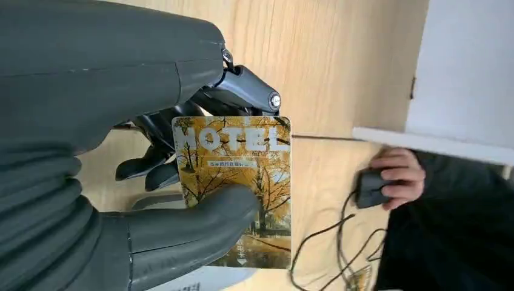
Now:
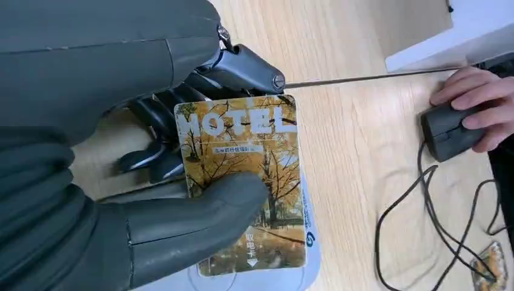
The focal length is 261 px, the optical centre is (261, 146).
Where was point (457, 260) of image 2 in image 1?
[341, 275]
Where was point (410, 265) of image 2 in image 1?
[311, 272]
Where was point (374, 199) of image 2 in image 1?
[306, 225]
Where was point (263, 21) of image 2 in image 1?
[283, 82]
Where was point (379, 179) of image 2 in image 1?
[315, 212]
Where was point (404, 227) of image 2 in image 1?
[318, 247]
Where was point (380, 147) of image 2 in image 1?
[324, 190]
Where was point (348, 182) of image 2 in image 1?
[294, 210]
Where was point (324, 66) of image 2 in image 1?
[311, 124]
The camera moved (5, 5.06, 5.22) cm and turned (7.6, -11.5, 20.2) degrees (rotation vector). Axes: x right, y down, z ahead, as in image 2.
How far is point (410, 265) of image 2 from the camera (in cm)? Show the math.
In image 1: (311, 272)
Lens distortion: small
Without the rotation = (311, 272) rotated by (-7.6, 11.5, -20.2) degrees = (429, 290)
Shift in y = 290 − 265 = 25 px
Pixels from centre = 290 − 146 = 144 px
Depth = (focal length × move down − pixels from centre × move ahead) ÷ shift = (261 × 5.06 − 144 × 5.22) ÷ 25 = (1320.66 − 751.68) ÷ 25 = 568.98 ÷ 25 = 22.8 cm
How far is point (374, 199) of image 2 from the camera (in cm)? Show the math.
In image 1: (306, 225)
Lens distortion: small
Without the rotation = (306, 225) rotated by (-7.6, 11.5, -20.2) degrees = (400, 238)
Shift in y = 238 − 199 = 39 px
Pixels from centre = 238 − 146 = 92 px
Depth = (focal length × move down − pixels from centre × move ahead) ÷ shift = (261 × 5.06 − 92 × 5.22) ÷ 39 = (1320.66 − 480.24) ÷ 39 = 840.42 ÷ 39 = 21.5 cm
